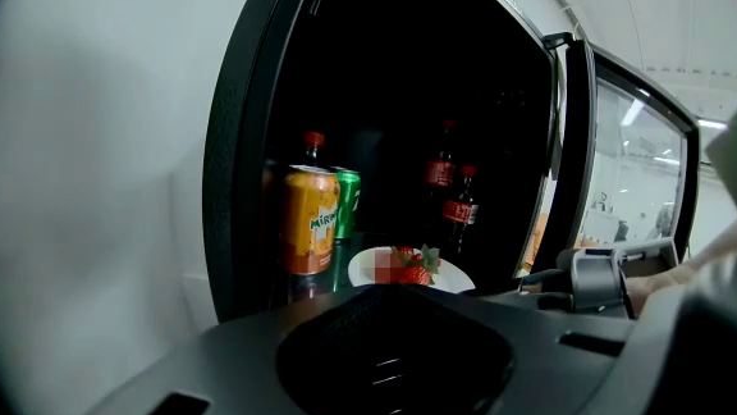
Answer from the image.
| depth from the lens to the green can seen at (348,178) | 29.6cm |
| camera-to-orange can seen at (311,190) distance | 17.7cm |
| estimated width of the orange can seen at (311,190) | 5.0cm |
